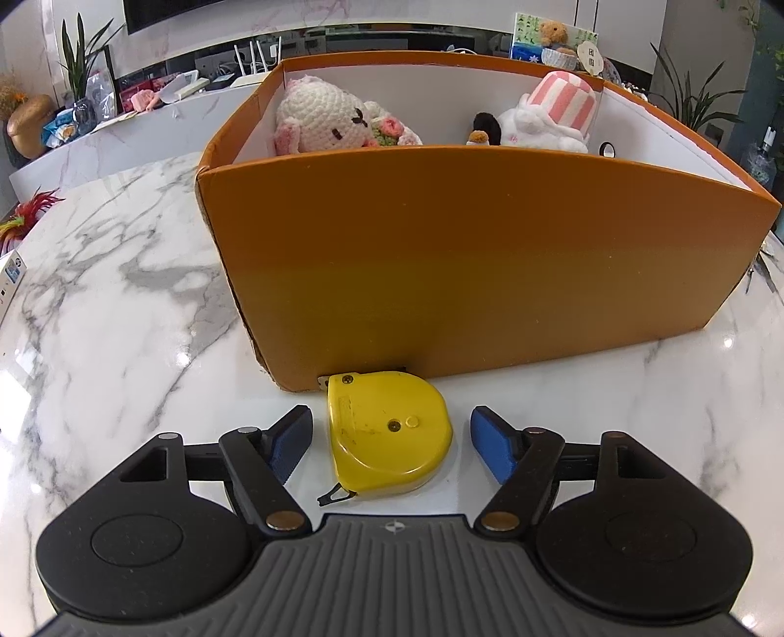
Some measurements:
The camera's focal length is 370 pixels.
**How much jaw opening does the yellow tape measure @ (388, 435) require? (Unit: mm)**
about 43 millimetres

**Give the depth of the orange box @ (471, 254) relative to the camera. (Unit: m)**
about 0.110 metres

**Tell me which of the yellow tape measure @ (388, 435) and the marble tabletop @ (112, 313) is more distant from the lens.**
the marble tabletop

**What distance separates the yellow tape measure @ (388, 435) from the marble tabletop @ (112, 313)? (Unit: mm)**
about 205 millimetres

